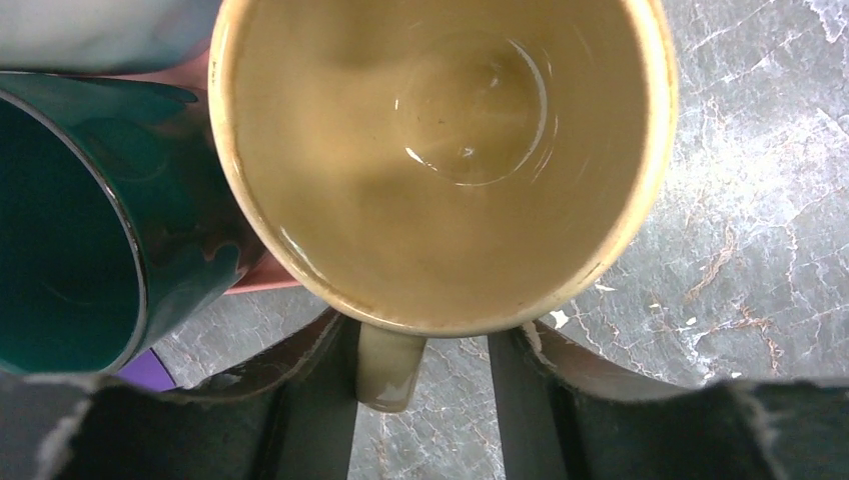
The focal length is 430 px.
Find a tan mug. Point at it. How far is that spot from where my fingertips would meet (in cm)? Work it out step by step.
Where the fingertips would meet: at (425, 295), depth ~ 14.9 cm
Tan mug: at (444, 129), depth ~ 14.7 cm
Ahead = object depth - fingertip depth = 14.7 - 14.9 = -0.2 cm
Right of the fingertips ~ 0.6 cm
Down from the fingertips ~ -5.7 cm
Total distance = sqrt(ahead**2 + right**2 + down**2) = sqrt((-0.2)**2 + 0.6**2 + (-5.7)**2) = 5.7 cm
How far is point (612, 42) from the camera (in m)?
0.081
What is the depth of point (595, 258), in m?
0.084
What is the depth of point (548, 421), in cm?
7.2
